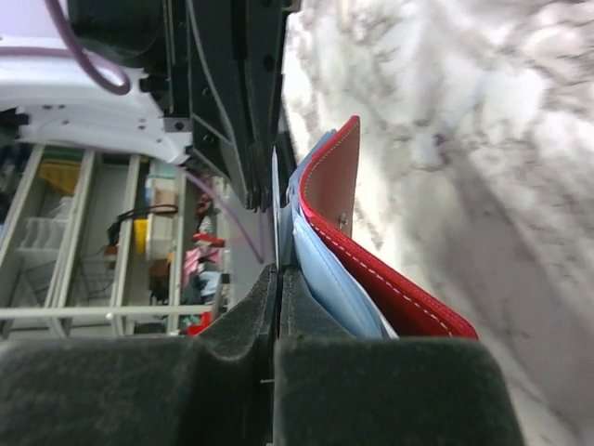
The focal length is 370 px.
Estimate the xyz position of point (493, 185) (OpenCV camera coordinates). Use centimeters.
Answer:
(10.3, -2.1, 19.3)

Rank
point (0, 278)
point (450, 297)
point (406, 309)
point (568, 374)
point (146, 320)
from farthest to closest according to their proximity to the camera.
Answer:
point (146, 320)
point (0, 278)
point (450, 297)
point (568, 374)
point (406, 309)

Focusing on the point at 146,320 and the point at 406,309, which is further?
the point at 146,320

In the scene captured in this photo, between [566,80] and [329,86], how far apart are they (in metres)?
0.282

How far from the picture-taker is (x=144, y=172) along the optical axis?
2799 mm

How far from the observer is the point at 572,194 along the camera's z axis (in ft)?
0.505

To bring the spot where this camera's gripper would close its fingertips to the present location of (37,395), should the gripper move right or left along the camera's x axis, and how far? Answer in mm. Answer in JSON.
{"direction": "left", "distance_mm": 17}

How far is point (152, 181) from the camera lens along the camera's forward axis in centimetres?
267.7

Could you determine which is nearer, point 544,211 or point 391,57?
point 544,211

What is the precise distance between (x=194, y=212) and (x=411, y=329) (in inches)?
113.94

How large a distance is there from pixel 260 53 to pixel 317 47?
279 mm

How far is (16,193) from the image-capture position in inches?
94.22

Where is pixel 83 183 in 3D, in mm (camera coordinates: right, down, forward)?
(-1517, -294, 2521)

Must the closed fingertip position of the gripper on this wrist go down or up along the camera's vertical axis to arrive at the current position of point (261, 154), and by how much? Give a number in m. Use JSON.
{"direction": "up", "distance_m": 0.058}

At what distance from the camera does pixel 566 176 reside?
0.157 m

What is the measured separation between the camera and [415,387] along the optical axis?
1.20 inches

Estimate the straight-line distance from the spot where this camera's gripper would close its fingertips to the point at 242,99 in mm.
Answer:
105

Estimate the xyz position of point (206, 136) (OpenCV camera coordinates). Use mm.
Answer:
(-60, -58, 235)

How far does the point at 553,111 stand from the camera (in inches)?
6.43

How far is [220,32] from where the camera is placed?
0.630 ft

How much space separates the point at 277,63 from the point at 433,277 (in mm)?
163

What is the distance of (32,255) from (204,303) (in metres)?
1.081

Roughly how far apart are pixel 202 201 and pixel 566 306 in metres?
3.018

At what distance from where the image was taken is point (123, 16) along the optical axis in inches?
9.65

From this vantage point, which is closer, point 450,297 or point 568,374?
point 568,374

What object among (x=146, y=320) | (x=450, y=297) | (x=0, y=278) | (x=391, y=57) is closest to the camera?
(x=450, y=297)

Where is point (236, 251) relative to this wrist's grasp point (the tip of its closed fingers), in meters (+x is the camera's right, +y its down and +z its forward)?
(-0.155, 0.045, 0.771)
